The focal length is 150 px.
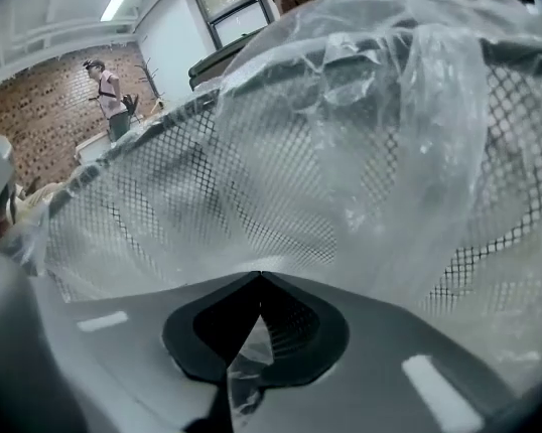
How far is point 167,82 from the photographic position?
1602 millimetres

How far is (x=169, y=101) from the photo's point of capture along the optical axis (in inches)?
71.56

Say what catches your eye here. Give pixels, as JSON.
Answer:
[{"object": "clear trash bag", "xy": [396, 130]}]

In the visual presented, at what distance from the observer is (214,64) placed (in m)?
0.788

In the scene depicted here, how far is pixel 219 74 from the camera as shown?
843 mm

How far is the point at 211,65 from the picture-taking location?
2.612ft

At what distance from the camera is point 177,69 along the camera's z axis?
1.471m
